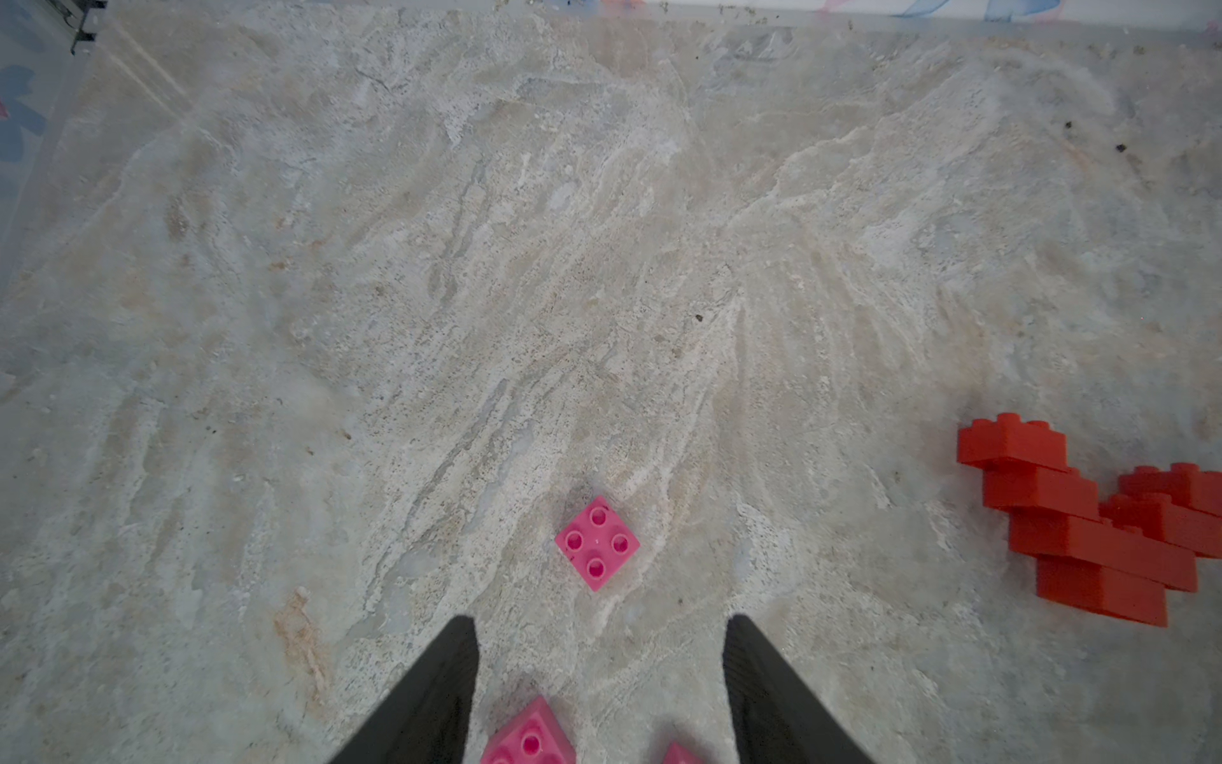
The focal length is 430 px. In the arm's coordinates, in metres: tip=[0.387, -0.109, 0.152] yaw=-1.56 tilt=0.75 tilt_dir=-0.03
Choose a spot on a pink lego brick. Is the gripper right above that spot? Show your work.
Pink lego brick: at (596, 542)
Going straight down, the gripper lands at: (592, 572)
Offset right in the image ~ 0.001 m
Offset up in the image ~ 0.013 m
Image right, in the arm's axes = (cos(yaw), sin(yaw)) = (cos(-1.56), sin(-1.56)) = (0.011, -1.000)
Image up, in the arm's axes = (-sin(yaw), cos(yaw)) = (1.000, 0.011)
Move = offset right * image right + offset up * image up = 0.001 * (0.011, -1.000) + 0.013 * (1.000, 0.011) = (0.013, -0.001) m
Target = tip + move = (0.387, -0.109) + (0.013, -0.001) = (0.400, -0.110) m
Distance to move = sqrt(0.013**2 + (-0.001)**2) = 0.013 m
Lined up (within 0.02 m)? 0.013 < 0.02, so yes
